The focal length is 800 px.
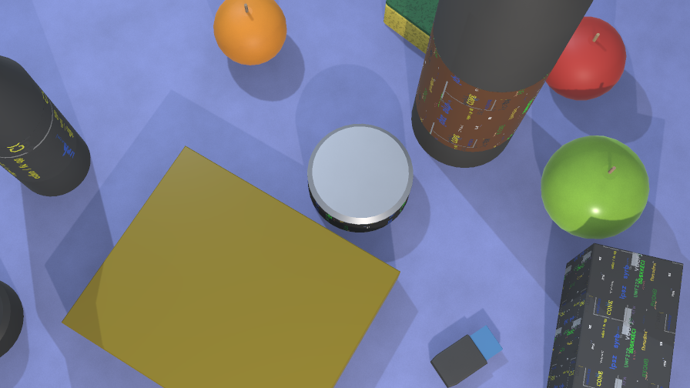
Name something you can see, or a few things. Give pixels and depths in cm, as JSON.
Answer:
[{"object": "can", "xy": [360, 178], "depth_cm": 63.9}, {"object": "box", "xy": [230, 288], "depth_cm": 61.5}, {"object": "plug", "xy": [466, 356], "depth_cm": 62.3}]

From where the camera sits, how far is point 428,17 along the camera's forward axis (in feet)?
2.223

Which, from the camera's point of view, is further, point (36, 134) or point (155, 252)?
point (155, 252)

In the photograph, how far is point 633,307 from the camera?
573 mm

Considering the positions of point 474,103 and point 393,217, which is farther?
point 393,217

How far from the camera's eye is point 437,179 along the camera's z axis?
2.220ft

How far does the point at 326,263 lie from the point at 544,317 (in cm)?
18.1

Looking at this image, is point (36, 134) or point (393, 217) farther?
point (393, 217)

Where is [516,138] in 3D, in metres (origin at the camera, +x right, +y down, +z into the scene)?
(0.147, -0.047, 0.688)

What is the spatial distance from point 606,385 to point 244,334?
26.2 centimetres

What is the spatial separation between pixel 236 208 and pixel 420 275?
0.157m

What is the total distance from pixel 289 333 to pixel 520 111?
0.237 metres

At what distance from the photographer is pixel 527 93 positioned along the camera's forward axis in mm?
545

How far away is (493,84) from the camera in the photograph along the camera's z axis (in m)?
0.521

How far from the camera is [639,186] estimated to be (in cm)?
60.5

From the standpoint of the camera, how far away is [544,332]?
2.102ft

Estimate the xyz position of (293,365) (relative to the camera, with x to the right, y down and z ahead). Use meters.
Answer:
(-0.038, 0.127, 0.599)

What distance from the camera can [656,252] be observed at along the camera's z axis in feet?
2.170
